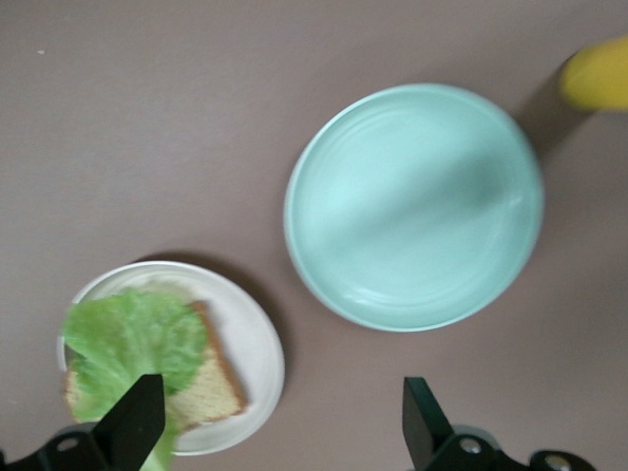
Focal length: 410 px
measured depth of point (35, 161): 33.7 centimeters.
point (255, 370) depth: 37.7 centimeters.
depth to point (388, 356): 38.1 centimeters.
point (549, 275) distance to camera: 35.7 centimeters.
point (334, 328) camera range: 37.4 centimeters.
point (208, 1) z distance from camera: 30.3 centimeters.
